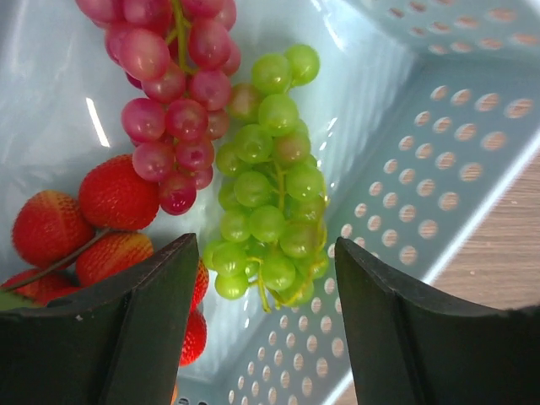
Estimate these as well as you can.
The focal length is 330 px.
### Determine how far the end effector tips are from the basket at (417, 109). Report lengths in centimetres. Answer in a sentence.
The separation between the fingertips and the basket at (417, 109) measures 11.1 centimetres.

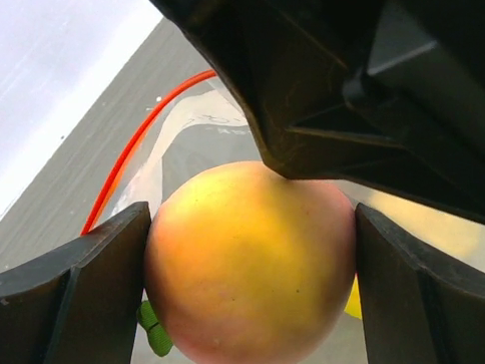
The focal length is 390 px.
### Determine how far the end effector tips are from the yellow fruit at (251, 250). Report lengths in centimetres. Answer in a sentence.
The separation between the fingertips and the yellow fruit at (251, 250) measures 3.8 centimetres.

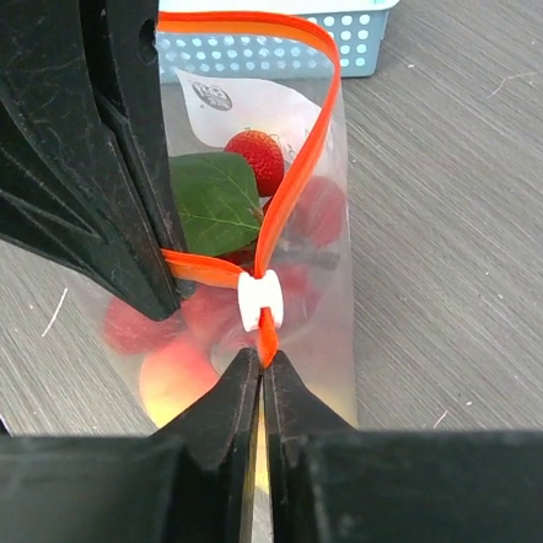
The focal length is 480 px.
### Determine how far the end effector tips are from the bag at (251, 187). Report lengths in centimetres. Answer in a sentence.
The separation between the fingertips and the bag at (251, 187) measures 9.4 centimetres.

